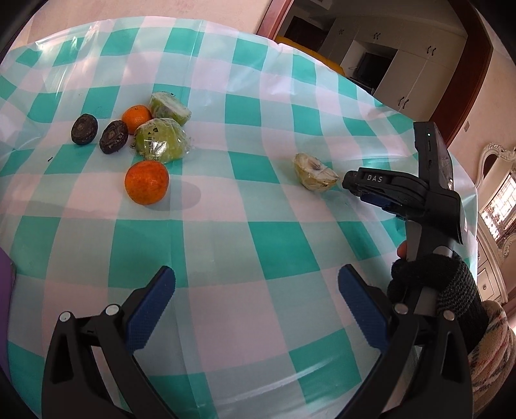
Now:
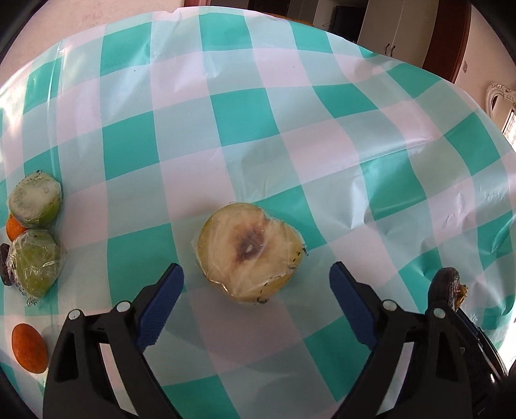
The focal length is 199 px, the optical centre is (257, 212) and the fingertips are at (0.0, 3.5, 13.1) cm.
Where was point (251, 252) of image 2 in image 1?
[317, 169]
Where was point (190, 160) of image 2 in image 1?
[277, 133]
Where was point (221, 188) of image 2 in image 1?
[292, 151]
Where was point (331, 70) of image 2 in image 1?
[354, 110]
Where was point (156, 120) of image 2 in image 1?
[261, 105]
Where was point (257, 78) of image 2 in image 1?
[315, 103]
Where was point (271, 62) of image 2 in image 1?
[323, 96]
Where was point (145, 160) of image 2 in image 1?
[253, 122]
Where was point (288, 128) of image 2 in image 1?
[327, 135]
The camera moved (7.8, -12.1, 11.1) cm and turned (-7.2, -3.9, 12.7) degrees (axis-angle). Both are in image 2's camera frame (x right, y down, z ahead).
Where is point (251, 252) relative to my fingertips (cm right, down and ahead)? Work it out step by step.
Match in image 1: (317, 169)
Lens distortion: small
Without the rotation = (317, 169) rotated by (7.2, 3.9, -12.7) degrees = (320, 126)
Disparity in y = 126 - 252 = -126 px
Pixels from centre = 126 - 212 = -86 px
Depth = (focal length * move down - pixels from centre * move ahead) / disparity = (199 * (-12.1) - (-86) * 11.1) / (-126) = (-2407.9 - (-954.6)) / (-126) = -1453.3 / (-126) = 11.5 cm
Right of the camera = (x - centre x) * depth / focal length = (251 - 257) * 11.5 / 199 = -0.3 cm
Down from the camera = (y - centre y) * depth / focal length = (252 - 212) * 11.5 / 199 = 2.3 cm
From the fingertips = (right, down, depth) - fingertips = (-0.3, 2.3, 11.5) - (0.0, 3.5, 13.1) = (-0.3, -1.2, -1.6) cm
Between the fingers? maybe
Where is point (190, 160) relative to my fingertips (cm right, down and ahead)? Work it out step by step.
Match in image 1: (277, 133)
Lens distortion: too large to triangulate
Estimated depth ~ 16.3 cm
Right of the camera ~ -5.9 cm
Down from the camera ~ -4.5 cm
From the fingertips = (right, down, depth) - fingertips = (-5.9, -4.5, 16.3) - (0.0, 3.5, 13.1) = (-5.9, -8.0, 3.2) cm
Between the fingers? no
